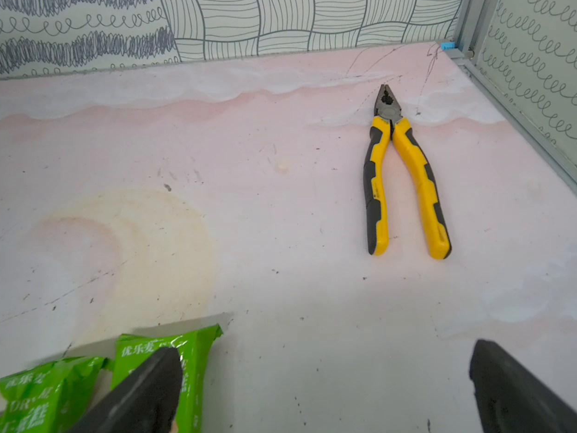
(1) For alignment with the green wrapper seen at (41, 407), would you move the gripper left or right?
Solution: Left
